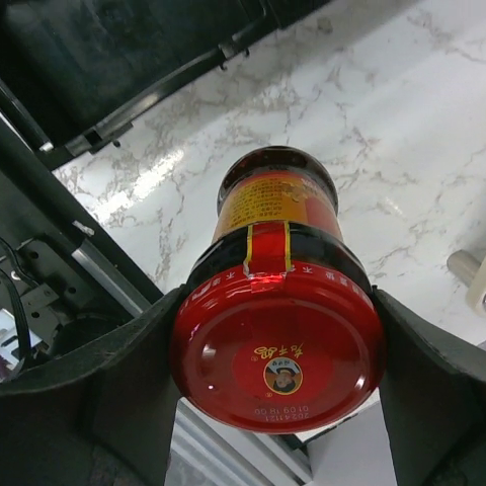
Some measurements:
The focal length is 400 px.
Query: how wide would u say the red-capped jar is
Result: 58 millimetres or so.
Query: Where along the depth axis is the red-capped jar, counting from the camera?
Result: I'd say 115 millimetres.
